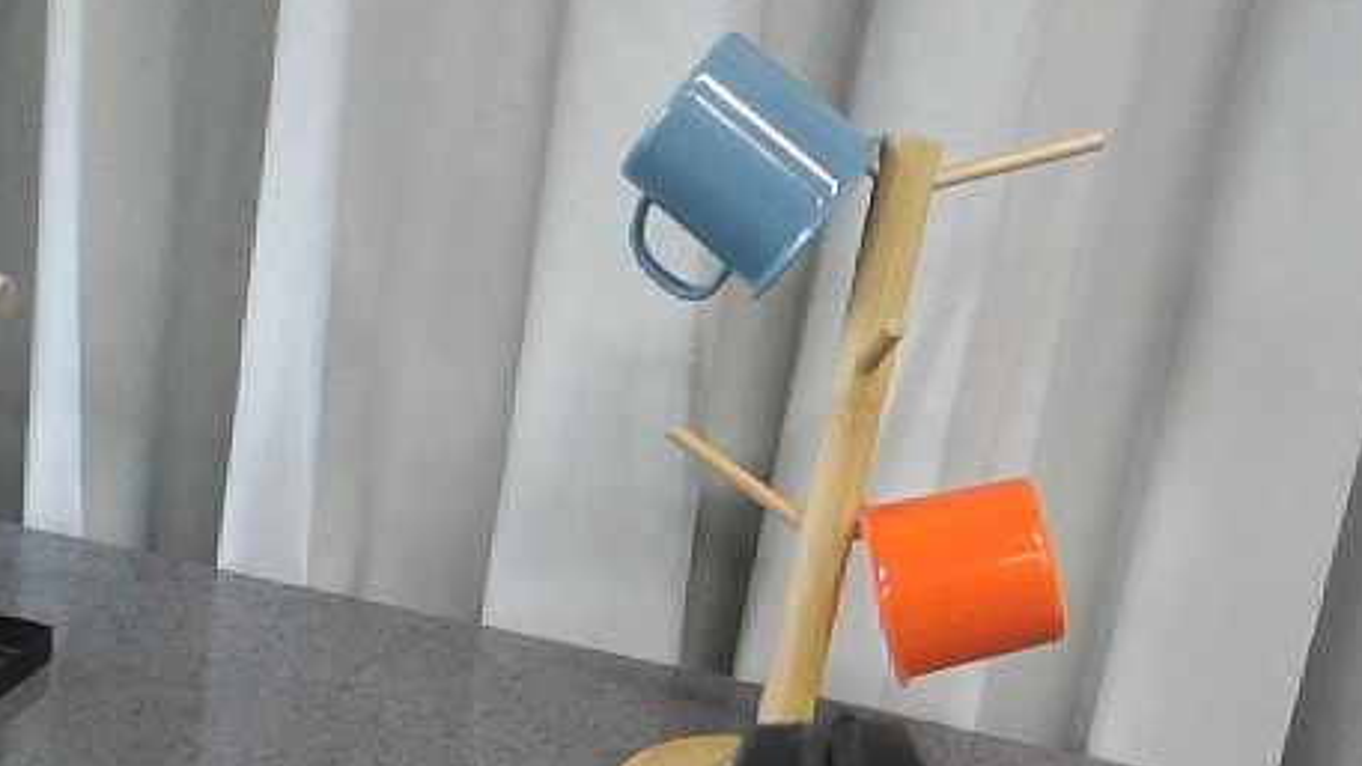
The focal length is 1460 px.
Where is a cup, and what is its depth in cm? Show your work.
Location: (749, 159)
Edges: (654, 123), (809, 244)
Size in the image = √((809 - 654)² + (244 - 123)²) = 197 px
Real size ≈ 6.7 cm
Depth = focal length · real size / size in the image = 1460 · 6.7 / 197 = 49.7 cm
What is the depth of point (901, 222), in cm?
51.6
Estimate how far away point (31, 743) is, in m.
0.567
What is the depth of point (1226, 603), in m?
0.705
